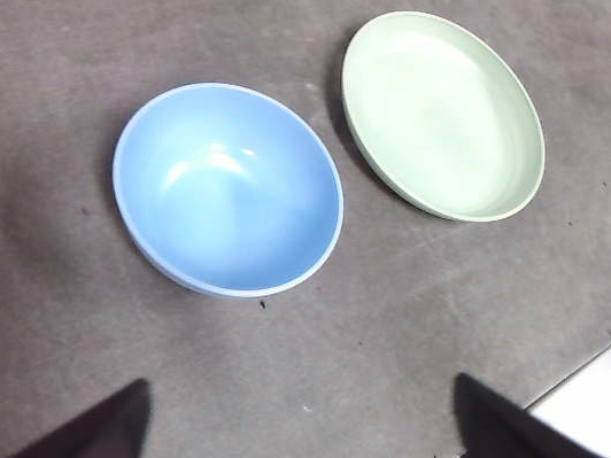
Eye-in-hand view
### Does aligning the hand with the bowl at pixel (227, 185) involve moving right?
no

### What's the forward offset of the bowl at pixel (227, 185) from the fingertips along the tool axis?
around 246 millimetres

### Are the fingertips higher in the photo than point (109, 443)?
yes

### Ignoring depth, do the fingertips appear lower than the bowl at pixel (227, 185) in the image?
yes

